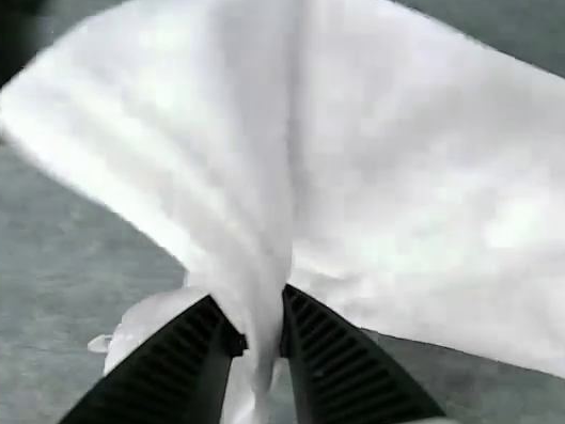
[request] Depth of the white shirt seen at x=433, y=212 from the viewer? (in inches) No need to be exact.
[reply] 8
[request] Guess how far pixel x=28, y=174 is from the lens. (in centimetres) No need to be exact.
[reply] 20
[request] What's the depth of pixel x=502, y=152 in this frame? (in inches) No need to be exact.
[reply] 7
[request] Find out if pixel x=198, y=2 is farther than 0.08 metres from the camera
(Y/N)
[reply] Y
